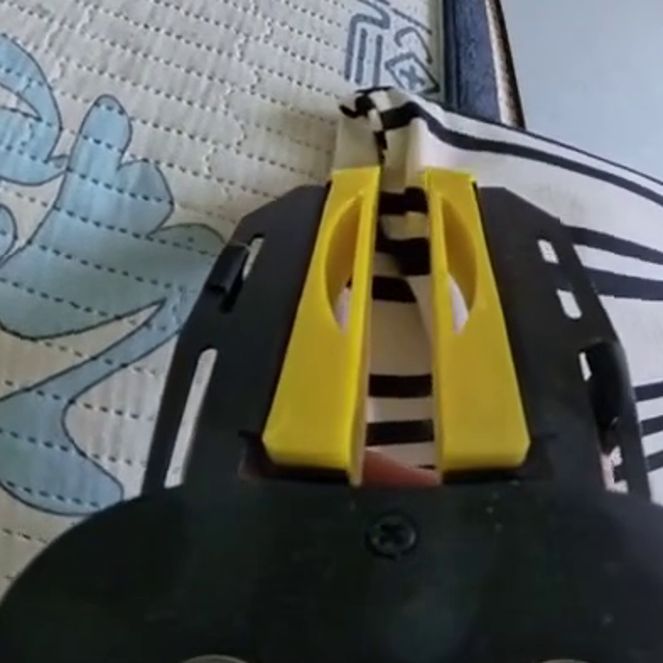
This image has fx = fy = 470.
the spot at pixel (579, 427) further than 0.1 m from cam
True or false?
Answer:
false
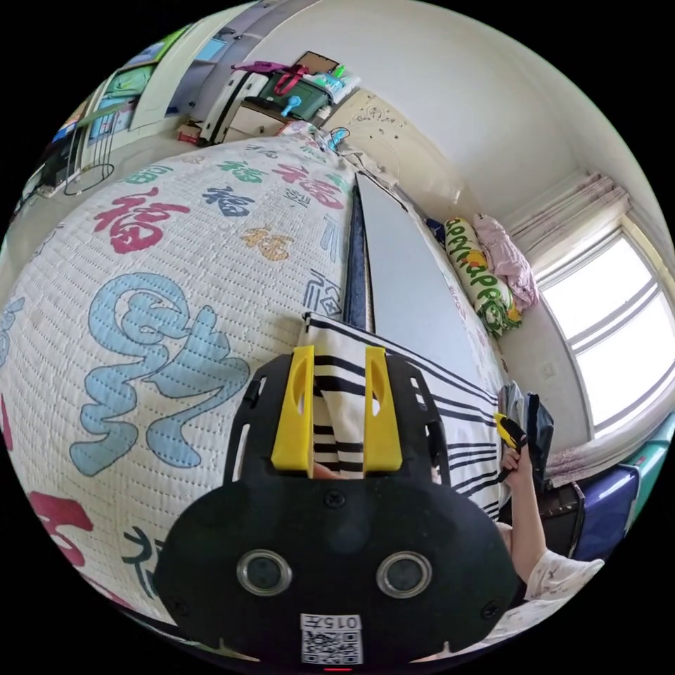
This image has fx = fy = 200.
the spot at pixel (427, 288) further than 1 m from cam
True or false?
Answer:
false
